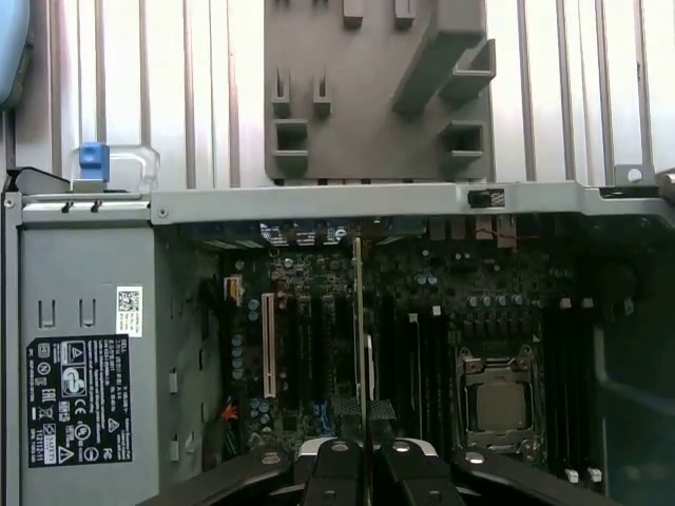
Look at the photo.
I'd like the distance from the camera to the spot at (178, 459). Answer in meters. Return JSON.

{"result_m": 0.236}

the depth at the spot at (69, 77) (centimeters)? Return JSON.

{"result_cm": 37.4}

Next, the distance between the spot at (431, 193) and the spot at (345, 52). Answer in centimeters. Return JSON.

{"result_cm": 23.2}

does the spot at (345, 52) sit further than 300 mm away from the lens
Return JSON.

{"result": true}

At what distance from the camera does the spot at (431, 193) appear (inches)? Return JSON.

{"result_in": 8.5}

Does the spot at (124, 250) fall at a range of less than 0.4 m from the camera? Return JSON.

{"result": true}

